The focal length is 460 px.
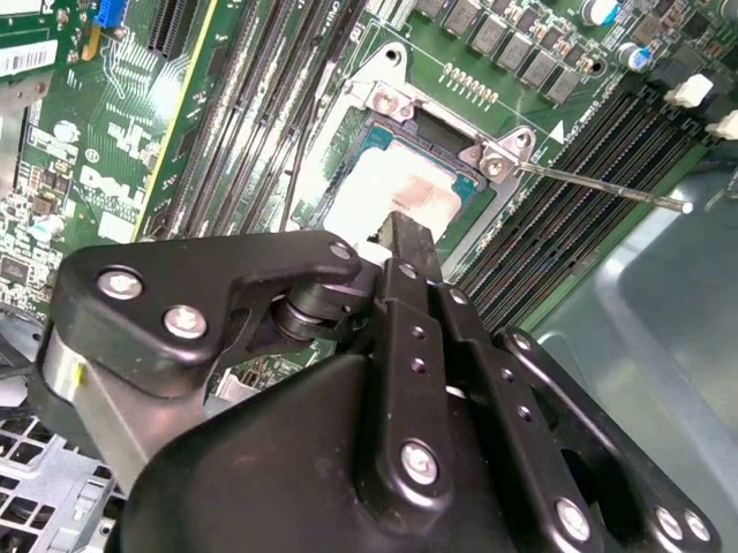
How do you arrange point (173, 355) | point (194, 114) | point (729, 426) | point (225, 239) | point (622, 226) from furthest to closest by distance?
1. point (622, 226)
2. point (194, 114)
3. point (729, 426)
4. point (225, 239)
5. point (173, 355)

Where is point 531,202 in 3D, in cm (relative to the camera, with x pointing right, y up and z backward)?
(6.5, 2.8, -18.1)

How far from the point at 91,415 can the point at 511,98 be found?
0.15 m

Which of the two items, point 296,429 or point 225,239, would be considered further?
point 225,239

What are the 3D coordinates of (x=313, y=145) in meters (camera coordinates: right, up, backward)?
(-0.020, 0.047, -0.170)

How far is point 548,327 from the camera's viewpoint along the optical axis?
0.21m

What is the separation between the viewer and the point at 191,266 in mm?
85

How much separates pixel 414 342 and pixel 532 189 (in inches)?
4.49

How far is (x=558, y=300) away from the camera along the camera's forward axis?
20.5cm

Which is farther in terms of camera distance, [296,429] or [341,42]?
[341,42]

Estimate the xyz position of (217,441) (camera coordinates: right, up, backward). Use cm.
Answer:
(-2.0, -2.2, -6.0)

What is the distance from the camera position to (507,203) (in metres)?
0.18

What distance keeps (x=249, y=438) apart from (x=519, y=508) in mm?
42

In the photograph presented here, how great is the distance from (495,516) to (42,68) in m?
0.16

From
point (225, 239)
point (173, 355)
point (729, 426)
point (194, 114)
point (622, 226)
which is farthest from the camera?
point (622, 226)

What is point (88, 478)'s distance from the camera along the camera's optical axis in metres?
0.24

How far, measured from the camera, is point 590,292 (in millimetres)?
195

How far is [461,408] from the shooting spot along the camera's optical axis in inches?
3.61

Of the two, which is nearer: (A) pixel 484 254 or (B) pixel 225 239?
(B) pixel 225 239

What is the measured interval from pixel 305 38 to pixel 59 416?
0.13 meters

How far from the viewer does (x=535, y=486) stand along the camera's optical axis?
7.0 centimetres

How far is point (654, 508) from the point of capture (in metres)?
0.09

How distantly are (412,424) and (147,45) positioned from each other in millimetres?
155
